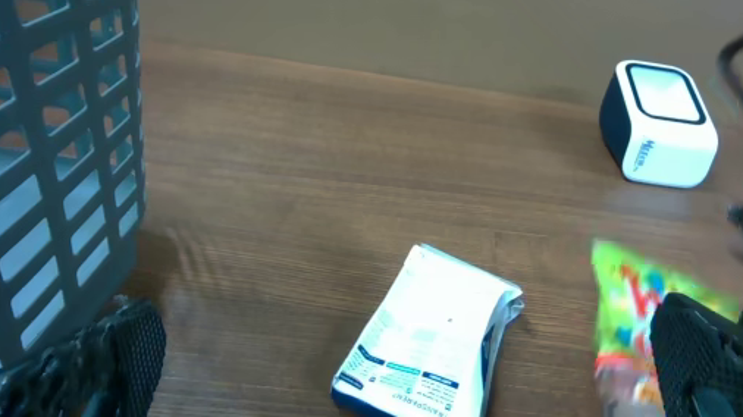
up or down, end-effector frame, gripper line to the white packet located at (417, 367), how far
Answer: 13.9 centimeters down
The grey basket located at (43, 168): still ahead of the fingertips after they advance 20 centimeters in the direction they face? Answer yes or no.
Answer: no
Forward gap along the approach axis between gripper tips and the white packet located at (417, 367)?
Answer: 10.4 centimeters
How far apart sideways are the gripper tips and the grey basket located at (43, 168), and in what direction?
Answer: 14.6 centimeters to the left
